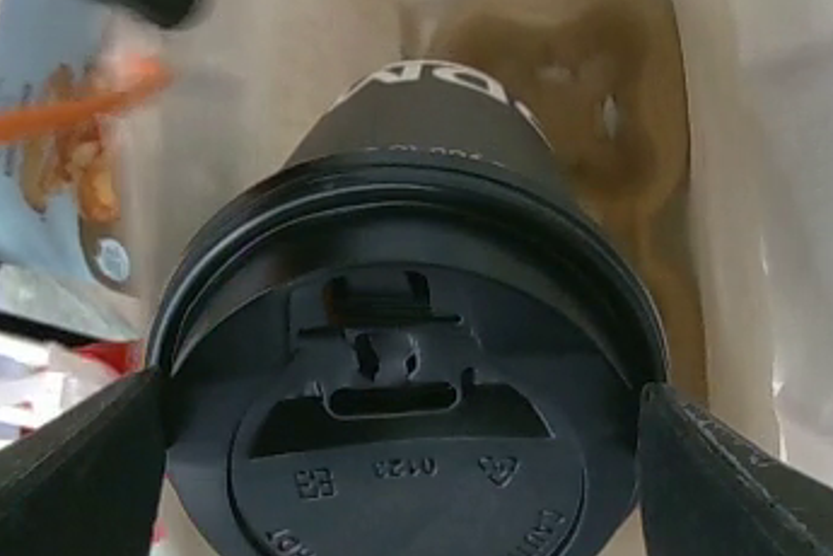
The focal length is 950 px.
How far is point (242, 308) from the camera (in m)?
0.136
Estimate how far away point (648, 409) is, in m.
0.140
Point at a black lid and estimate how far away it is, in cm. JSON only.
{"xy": [409, 351], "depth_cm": 14.1}
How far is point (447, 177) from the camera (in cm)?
14.0
